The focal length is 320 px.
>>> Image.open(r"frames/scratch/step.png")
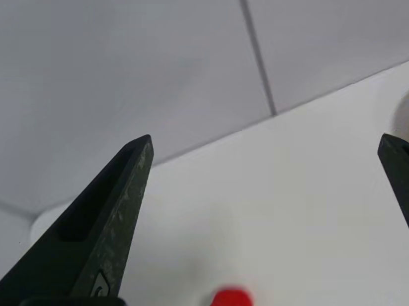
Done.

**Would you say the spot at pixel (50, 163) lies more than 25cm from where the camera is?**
Yes.

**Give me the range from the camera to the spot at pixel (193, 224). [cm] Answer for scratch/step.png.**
It's about 43.4cm away.

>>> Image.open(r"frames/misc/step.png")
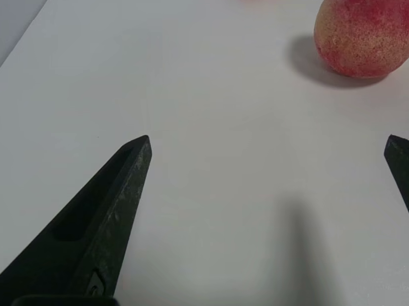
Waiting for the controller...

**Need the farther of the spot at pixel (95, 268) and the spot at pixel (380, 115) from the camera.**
I'd go with the spot at pixel (380, 115).

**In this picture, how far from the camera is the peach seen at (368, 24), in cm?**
Somewhere near 19.6cm.

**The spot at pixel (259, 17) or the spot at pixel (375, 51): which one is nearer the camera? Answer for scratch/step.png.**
The spot at pixel (259, 17) is nearer.

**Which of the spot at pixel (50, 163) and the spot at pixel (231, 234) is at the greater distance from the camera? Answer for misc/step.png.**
The spot at pixel (50, 163) is more distant.

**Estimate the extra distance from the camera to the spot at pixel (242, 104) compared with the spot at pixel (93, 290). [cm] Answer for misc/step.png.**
Around 17.5cm, I think.

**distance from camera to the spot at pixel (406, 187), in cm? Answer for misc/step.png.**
It's roughly 9.8cm from the lens.

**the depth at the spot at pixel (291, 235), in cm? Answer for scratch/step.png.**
That's 38.1cm.

